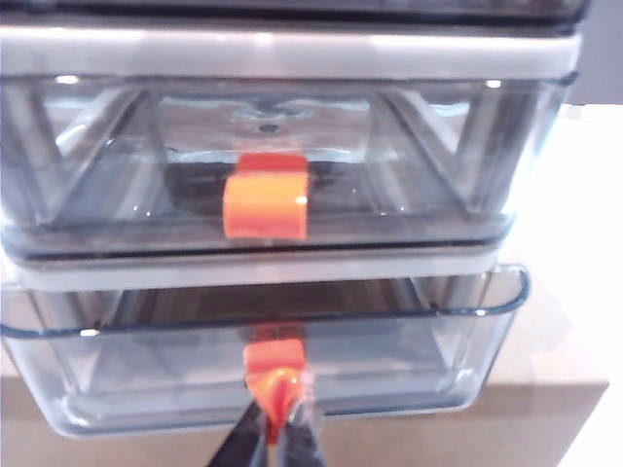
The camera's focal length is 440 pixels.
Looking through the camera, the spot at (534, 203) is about 447 mm away.
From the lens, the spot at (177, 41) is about 83 mm away.
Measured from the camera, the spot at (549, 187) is 478 mm away.
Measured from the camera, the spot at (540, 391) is 154 mm away.
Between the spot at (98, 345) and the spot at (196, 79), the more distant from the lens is the spot at (98, 345).
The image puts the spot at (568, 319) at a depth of 179 mm.
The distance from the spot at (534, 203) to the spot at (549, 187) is 48 mm.
